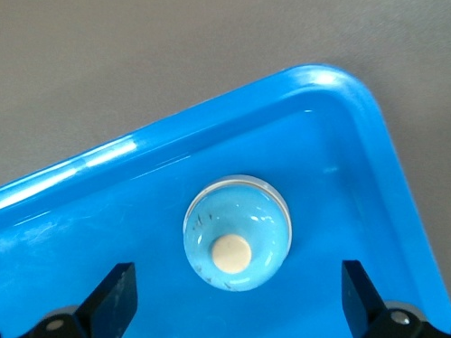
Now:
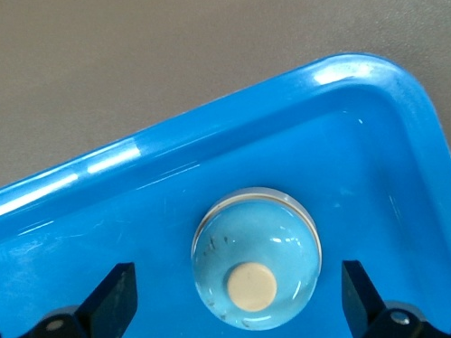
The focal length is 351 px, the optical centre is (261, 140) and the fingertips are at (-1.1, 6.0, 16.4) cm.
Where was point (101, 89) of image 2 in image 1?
[104, 93]
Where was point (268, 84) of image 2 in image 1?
[246, 89]
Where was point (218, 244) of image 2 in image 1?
[204, 220]
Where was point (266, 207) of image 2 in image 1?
[245, 191]
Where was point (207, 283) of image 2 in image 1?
[195, 252]
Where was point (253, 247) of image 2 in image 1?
[232, 223]
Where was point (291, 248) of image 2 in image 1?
[265, 224]
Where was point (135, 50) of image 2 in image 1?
[133, 58]
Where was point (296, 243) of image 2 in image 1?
[270, 221]
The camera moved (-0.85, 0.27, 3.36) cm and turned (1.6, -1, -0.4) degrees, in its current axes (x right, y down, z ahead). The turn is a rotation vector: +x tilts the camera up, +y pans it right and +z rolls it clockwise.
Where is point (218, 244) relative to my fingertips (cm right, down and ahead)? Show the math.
In image 1: (204, 220)
Lens distortion: small, but the point shifts too little to triangulate reliably
Depth by eye ≈ 14.9 cm
Right of the camera = (x − centre x) × depth / focal length = (218 − 261) × 14.9 / 351 = -1.8 cm
Down from the camera = (y − centre y) × depth / focal length = (244 − 140) × 14.9 / 351 = 4.4 cm
Offset = (right, down, depth) − fingertips = (-1.8, 4.4, 14.9) − (-1.1, 6.0, 16.4) = (-0.7, -1.6, -1.5) cm
Between the fingers? maybe
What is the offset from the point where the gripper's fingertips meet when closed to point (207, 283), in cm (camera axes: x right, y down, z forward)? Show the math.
In image 1: (195, 252)
Lens distortion: small
Without the rotation = (195, 252) rotated by (-1.6, 1, 0.4) degrees = (200, 262)
Disparity in y = 262 − 283 = -21 px
Pixels from centre = 262 − 140 = 122 px
Depth = (focal length × move down − pixels from centre × move ahead) / disparity = (351 × 0.27 − 122 × 3.36) / (-21) = (94.77 − 409.92) / (-21) = -315.15 / (-21) = 15.0 cm
Right of the camera = (x − centre x) × depth / focal length = (207 − 261) × 15.0 / 351 = -2.3 cm
Down from the camera = (y − centre y) × depth / focal length = (283 − 140) × 15.0 / 351 = 6.1 cm
Offset = (right, down, depth) − fingertips = (-2.3, 6.1, 15.0) − (-1.1, 6.0, 16.4) = (-1.2, 0.1, -1.4) cm
Between the fingers? yes
